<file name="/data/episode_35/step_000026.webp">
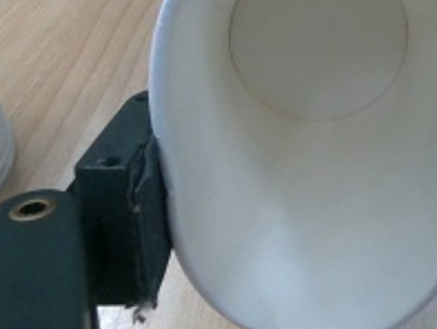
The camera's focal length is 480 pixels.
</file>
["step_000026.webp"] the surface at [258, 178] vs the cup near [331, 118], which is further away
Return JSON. {"answer": "cup near [331, 118]"}
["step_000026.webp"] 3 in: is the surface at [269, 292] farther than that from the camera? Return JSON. {"answer": true}
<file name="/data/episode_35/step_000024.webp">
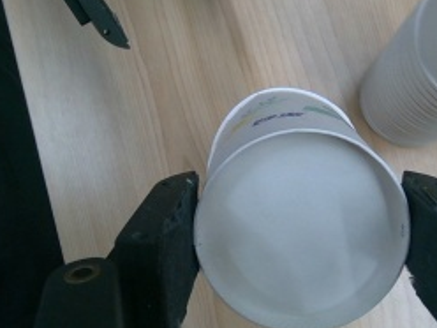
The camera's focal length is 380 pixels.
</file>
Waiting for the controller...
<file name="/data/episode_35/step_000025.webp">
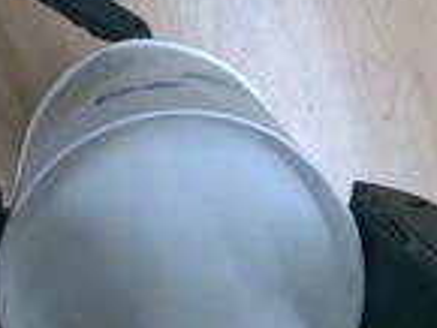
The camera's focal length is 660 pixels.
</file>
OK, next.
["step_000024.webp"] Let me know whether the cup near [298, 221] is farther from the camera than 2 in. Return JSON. {"answer": true}
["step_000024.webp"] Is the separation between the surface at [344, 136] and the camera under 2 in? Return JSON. {"answer": false}
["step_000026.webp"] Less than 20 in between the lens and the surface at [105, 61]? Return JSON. {"answer": true}
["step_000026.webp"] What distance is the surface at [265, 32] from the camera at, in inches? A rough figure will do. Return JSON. {"answer_in": 5}
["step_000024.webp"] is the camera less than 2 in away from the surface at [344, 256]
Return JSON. {"answer": false}
